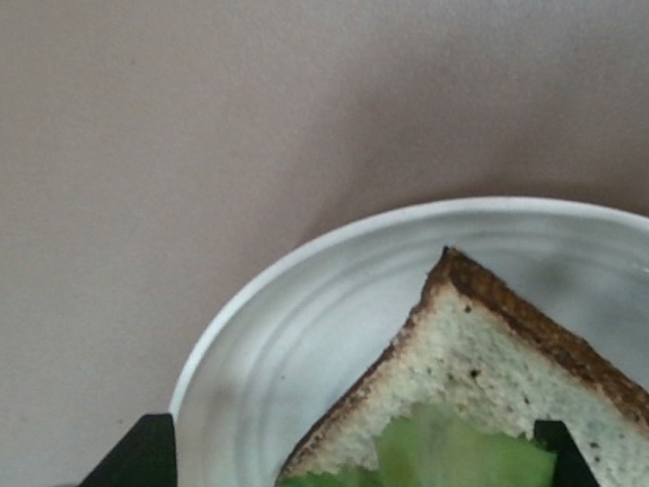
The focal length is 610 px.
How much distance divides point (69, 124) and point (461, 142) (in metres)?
0.116

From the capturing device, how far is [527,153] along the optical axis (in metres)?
0.147

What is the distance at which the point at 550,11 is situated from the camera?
134 millimetres

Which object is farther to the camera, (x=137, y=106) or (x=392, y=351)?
(x=137, y=106)

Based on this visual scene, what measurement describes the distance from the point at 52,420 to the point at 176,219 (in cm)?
9.9

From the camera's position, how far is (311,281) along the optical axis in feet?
0.567

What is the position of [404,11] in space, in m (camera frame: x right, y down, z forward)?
(0.020, -0.057, 0.145)

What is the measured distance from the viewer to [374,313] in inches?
6.83

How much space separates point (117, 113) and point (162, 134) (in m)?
0.015

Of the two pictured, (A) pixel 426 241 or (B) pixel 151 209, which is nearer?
(A) pixel 426 241

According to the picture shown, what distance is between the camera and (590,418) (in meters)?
0.146

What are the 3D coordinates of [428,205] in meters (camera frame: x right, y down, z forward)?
(0.027, -0.010, 0.157)

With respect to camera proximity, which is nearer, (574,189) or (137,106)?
(574,189)

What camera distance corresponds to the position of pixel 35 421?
0.236 metres

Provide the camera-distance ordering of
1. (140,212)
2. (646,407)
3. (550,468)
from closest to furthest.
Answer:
1. (550,468)
2. (646,407)
3. (140,212)

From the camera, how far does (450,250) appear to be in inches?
6.01

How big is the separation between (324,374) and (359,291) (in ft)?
0.098

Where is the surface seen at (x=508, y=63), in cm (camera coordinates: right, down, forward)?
(4.4, -4.4, 14.1)

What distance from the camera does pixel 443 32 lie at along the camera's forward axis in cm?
14.4

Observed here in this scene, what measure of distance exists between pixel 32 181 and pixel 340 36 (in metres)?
0.110

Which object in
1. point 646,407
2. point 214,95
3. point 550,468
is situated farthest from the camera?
point 214,95

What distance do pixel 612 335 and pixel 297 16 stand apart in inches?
4.62

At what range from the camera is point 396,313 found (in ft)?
0.560
